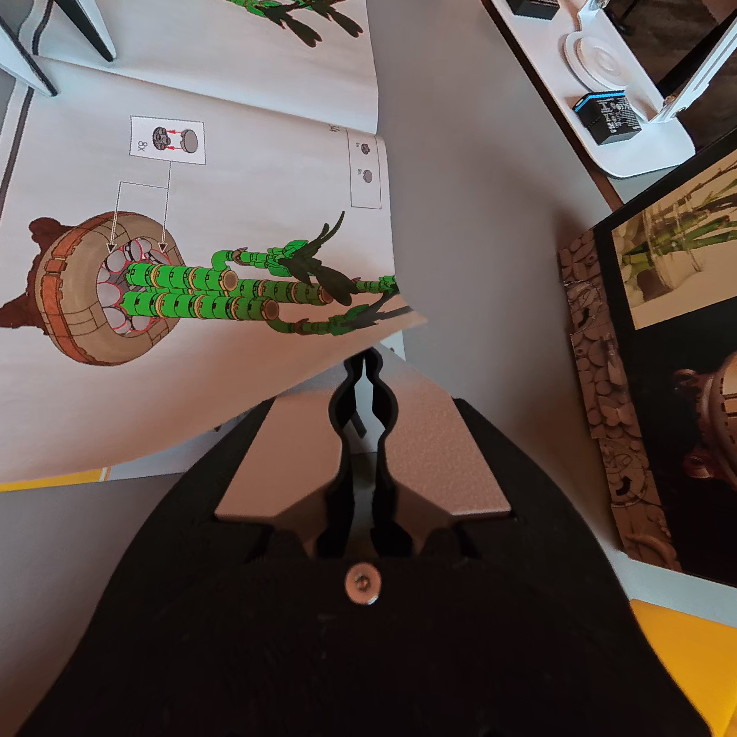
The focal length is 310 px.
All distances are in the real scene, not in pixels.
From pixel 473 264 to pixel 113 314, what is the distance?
188mm

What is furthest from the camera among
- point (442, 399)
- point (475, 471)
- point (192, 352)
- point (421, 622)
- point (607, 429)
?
point (607, 429)

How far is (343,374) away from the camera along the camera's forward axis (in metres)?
0.108

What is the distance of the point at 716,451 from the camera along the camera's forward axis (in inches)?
5.19

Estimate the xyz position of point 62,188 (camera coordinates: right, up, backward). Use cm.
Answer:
(-13.4, 7.9, -13.5)

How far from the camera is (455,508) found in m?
0.065

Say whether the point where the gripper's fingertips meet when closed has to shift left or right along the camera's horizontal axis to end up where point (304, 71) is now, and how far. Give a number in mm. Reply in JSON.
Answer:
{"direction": "left", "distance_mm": 38}

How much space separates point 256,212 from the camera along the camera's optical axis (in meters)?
0.159

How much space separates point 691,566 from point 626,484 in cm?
3.9

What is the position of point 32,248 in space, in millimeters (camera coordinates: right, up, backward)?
(-137, 49, -126)

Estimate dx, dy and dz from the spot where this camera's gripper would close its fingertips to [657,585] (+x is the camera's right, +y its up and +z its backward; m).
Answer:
(0.158, -0.131, -0.015)

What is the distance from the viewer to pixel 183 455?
0.401 feet

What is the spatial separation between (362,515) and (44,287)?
0.525 feet

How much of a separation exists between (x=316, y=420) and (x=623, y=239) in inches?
7.94

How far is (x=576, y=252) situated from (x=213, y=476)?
0.239m

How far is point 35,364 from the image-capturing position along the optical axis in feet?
0.381

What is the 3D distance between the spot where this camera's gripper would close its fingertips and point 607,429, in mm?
144

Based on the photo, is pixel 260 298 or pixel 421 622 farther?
pixel 260 298

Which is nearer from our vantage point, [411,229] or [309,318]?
[309,318]

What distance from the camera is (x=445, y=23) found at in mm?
252

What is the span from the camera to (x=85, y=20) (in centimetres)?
14.0

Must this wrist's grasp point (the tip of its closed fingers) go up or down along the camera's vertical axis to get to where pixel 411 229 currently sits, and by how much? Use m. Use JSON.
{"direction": "up", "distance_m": 0.070}

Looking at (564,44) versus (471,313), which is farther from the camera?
(564,44)

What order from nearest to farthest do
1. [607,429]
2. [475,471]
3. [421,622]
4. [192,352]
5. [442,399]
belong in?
1. [421,622]
2. [475,471]
3. [442,399]
4. [192,352]
5. [607,429]

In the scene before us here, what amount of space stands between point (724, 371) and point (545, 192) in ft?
0.551

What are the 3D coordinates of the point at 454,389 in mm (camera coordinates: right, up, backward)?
(46, -11, -166)

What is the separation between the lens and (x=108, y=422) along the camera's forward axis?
0.118 m
